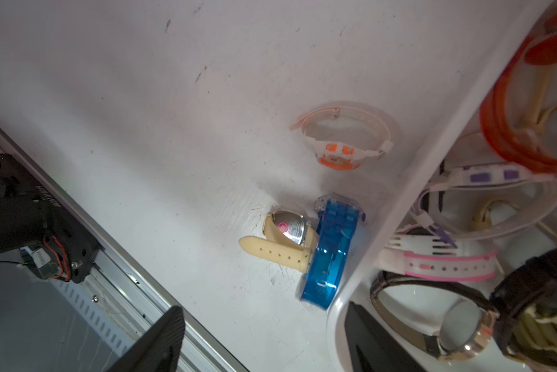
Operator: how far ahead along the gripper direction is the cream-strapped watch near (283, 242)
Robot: Roughly 2 inches.
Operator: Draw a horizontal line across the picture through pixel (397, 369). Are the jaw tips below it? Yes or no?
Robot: No.
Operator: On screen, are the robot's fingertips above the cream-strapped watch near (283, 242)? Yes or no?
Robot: No.
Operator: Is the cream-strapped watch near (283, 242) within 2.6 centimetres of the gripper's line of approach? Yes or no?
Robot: Yes.
